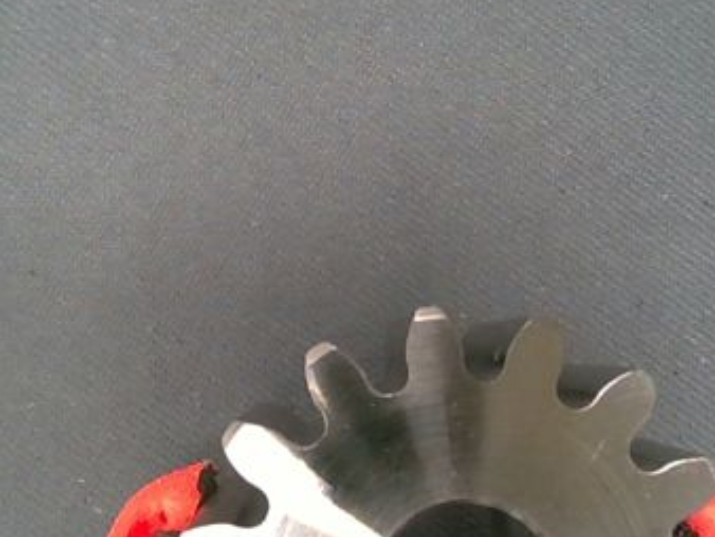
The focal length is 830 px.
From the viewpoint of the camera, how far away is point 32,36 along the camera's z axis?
0.12 m

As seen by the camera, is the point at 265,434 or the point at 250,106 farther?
the point at 250,106

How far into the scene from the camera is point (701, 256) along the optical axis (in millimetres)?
127

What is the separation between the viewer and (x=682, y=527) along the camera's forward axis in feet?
0.24

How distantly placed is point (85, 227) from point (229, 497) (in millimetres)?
59

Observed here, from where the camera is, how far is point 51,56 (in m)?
0.12

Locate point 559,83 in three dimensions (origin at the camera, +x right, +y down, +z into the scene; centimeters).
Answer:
(3.1, -2.8, 12.7)

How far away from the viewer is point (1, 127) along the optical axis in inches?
4.72

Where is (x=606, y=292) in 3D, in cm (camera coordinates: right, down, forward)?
(3.8, 0.4, 12.6)

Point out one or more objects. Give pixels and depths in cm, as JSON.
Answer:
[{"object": "grey mat", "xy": [299, 34], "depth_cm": 12.4}]

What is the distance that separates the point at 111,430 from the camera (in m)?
0.12

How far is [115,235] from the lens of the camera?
0.395 feet

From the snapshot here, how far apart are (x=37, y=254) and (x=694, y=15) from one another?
106mm

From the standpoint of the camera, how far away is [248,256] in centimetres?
12.2

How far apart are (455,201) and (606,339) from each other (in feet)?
0.10

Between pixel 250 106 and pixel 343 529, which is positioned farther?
pixel 250 106

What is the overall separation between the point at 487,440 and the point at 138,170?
72mm
